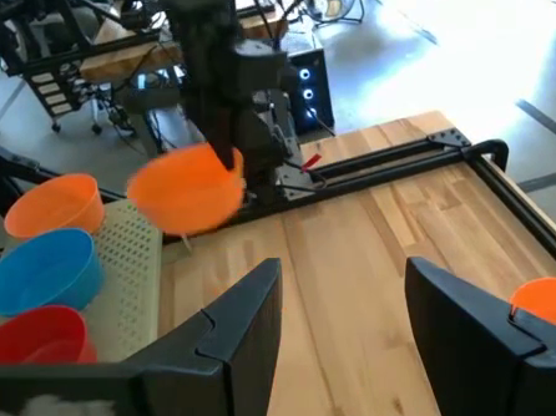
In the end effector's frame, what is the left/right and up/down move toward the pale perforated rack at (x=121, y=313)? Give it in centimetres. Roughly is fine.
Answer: left by 22 cm / down by 20 cm
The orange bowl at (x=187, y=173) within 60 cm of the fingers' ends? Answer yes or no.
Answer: yes
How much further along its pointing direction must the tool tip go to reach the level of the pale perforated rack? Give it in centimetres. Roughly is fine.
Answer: 27 cm
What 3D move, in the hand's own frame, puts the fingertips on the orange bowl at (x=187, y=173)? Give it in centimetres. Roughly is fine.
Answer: left by 15 cm / down by 6 cm / forward by 34 cm
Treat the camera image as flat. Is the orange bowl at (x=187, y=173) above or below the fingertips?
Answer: above
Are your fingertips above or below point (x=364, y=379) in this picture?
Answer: above
